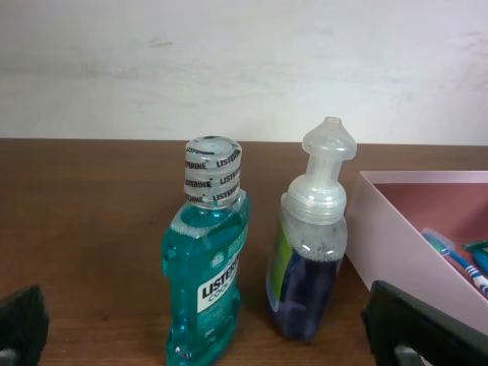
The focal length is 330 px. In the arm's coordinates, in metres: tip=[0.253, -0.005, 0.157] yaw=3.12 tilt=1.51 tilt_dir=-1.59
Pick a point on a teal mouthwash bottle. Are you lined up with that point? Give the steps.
Teal mouthwash bottle: at (202, 243)
Spot straight below the gripper: below the picture
Gap right in the picture ≈ -0.002 m
Gap up in the picture ≈ 0.075 m
Picture right, in the arm's axes = (cos(yaw), sin(yaw)) = (cos(3.12), sin(3.12)) = (-1.000, 0.022)
Picture up, in the arm's axes = (-sin(yaw), cos(yaw)) = (-0.022, -1.000)
Move = gap right × picture right + gap up × picture up = -0.002 × (-1.000, 0.022) + 0.075 × (-0.022, -1.000) = (0.000, -0.075) m
Target = tip + move = (0.253, -0.005) + (0.000, -0.075) = (0.253, -0.080) m
Distance to move = √(0.000² + (-0.075)²) = 0.075 m
Lined up (within 0.02 m)? 0.075 ≥ 0.02, so no
